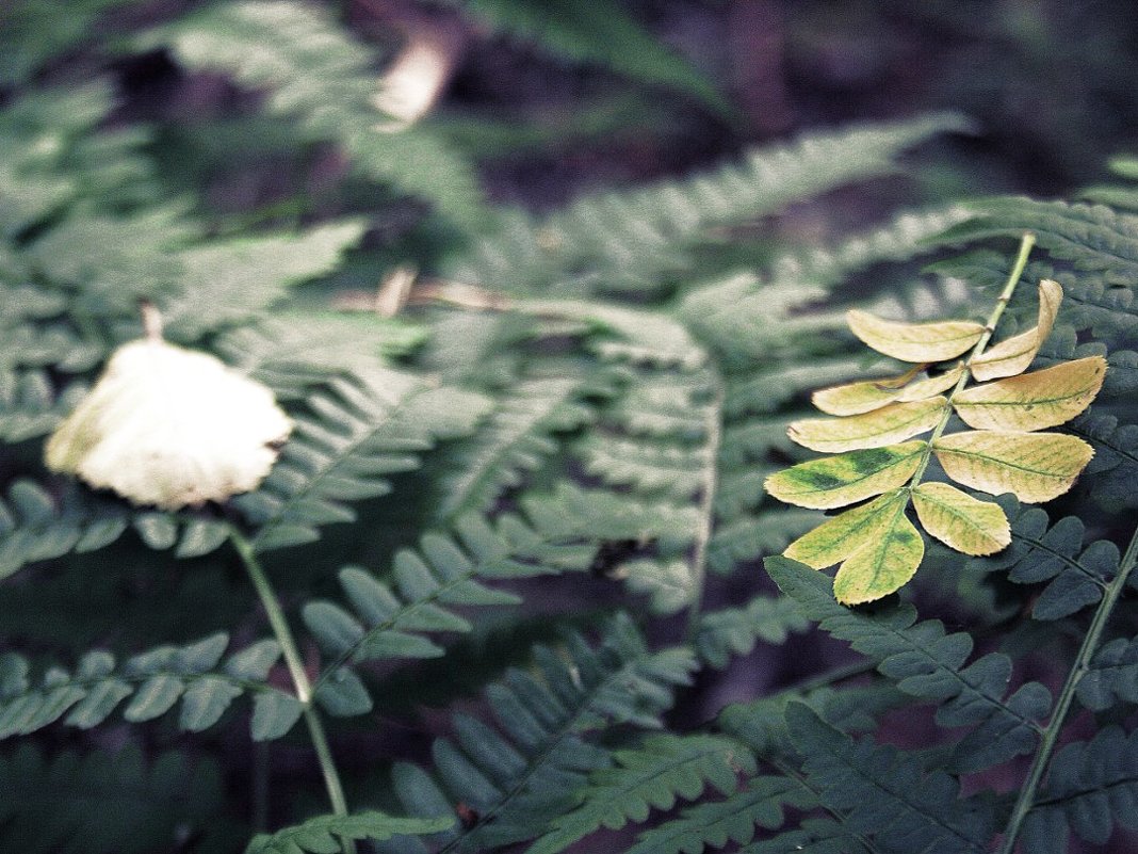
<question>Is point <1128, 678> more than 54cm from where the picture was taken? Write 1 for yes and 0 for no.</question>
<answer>0</answer>
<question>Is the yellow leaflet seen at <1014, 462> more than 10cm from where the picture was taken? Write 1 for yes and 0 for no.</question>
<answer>1</answer>
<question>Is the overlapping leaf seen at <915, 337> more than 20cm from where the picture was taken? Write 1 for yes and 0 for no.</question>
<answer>1</answer>
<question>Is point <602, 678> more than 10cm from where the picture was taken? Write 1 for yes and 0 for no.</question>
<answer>1</answer>
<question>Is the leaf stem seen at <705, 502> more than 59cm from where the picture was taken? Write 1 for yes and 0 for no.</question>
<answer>0</answer>
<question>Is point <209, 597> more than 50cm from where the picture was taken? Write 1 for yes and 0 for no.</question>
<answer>0</answer>
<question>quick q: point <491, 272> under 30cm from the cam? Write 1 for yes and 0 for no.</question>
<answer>0</answer>
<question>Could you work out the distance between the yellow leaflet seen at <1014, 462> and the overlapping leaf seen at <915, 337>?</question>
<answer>Roughly 4.3cm.</answer>
